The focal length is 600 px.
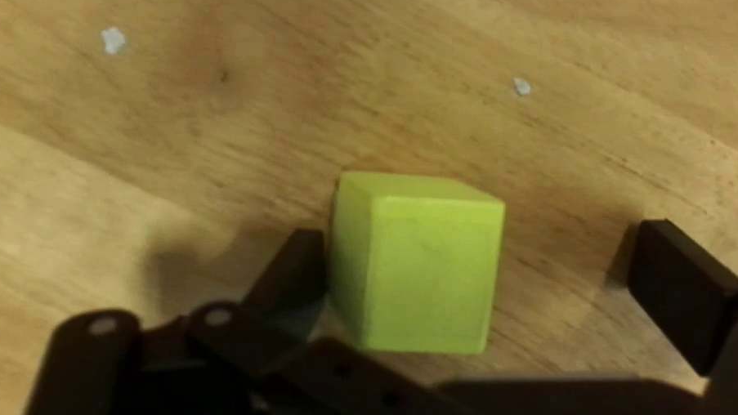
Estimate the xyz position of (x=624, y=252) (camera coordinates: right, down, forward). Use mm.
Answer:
(83, 15, 195)

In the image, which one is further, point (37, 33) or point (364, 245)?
point (37, 33)

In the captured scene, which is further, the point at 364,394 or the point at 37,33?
the point at 37,33

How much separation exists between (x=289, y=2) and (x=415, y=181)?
2.50 inches

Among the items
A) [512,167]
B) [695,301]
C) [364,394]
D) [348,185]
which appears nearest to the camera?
[364,394]

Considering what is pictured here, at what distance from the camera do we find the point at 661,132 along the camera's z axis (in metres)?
0.19

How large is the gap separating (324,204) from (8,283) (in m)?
0.10

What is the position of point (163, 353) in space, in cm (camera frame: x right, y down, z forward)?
(-3.3, 2.4, 9.8)

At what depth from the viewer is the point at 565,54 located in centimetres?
18.1

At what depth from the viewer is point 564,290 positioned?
7.73 inches

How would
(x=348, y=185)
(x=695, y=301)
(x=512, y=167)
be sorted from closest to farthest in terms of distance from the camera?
1. (x=695, y=301)
2. (x=348, y=185)
3. (x=512, y=167)

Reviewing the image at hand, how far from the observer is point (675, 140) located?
18.9 centimetres

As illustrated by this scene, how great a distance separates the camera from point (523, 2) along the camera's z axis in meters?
0.18

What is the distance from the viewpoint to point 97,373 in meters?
0.09

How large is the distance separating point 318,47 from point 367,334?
0.09m

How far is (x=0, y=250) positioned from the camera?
180mm

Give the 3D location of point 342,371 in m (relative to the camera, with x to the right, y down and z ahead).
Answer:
(-0.004, 0.024, 0.088)

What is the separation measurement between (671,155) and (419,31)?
90mm

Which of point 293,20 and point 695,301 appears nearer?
point 695,301

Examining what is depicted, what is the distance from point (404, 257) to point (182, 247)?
79mm

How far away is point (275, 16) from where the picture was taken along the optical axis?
173 mm

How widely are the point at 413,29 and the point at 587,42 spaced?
0.175 feet

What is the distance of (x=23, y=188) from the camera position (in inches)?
6.98
